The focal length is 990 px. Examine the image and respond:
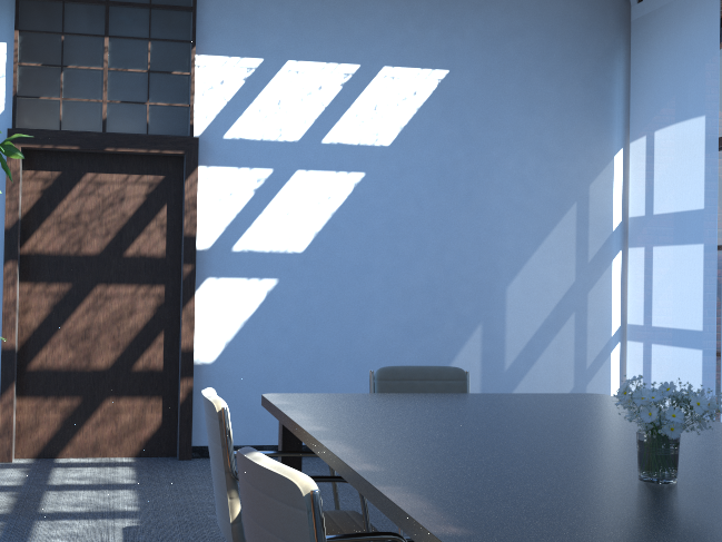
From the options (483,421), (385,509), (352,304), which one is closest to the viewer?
(385,509)

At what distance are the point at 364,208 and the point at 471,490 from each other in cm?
520

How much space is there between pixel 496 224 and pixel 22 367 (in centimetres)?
386

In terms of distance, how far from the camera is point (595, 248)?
8.26 meters

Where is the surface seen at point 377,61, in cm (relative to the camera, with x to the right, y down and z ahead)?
(13, -166, 781)

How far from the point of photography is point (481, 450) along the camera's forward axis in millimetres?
3361

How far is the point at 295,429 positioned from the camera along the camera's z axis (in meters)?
3.87

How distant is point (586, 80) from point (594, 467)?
225 inches

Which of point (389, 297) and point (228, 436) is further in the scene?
point (389, 297)

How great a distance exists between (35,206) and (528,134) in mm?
3954

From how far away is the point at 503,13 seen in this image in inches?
318

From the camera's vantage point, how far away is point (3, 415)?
7.02 m

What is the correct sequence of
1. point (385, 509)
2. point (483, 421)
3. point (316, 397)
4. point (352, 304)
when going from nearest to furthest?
1. point (385, 509)
2. point (483, 421)
3. point (316, 397)
4. point (352, 304)

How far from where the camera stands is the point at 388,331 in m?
7.82

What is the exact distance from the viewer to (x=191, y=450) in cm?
743

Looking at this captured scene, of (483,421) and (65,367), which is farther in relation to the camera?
(65,367)

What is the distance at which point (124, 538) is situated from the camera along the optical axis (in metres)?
5.11

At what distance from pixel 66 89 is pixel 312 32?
1942mm

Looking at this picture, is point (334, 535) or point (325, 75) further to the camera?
point (325, 75)

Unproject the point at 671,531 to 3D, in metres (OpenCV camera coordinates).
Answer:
(0.71, 0.60, 2.32)

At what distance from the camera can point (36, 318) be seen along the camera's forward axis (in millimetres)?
7221

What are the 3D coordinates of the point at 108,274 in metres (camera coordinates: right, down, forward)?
(-1.91, 0.03, 7.35)

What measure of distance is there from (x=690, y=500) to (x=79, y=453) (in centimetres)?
555
